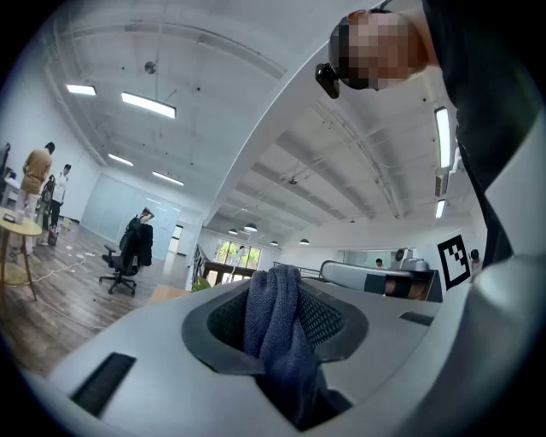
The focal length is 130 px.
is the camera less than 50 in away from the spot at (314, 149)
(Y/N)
N
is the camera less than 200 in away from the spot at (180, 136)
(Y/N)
Y
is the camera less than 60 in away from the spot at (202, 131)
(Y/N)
N
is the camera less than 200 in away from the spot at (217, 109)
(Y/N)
Y
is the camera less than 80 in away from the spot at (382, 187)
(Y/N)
N
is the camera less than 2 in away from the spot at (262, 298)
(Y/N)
N
